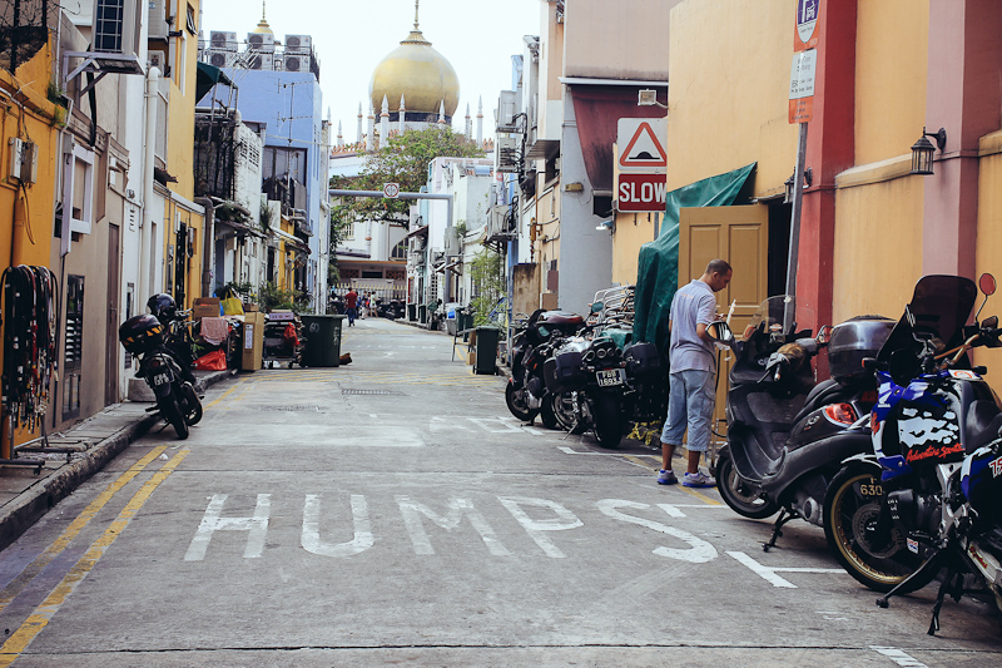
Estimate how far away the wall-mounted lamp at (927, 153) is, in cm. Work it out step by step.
Edge pixels: (925, 126), (925, 175)
Actual span ≈ 38.7 cm
Span in the image = 175 − 126 = 49 px
Focal length ≈ 1080 px
Depth = focal length × actual span ÷ span in the image = 1080 × 38.7 ÷ 49 = 853.0 cm
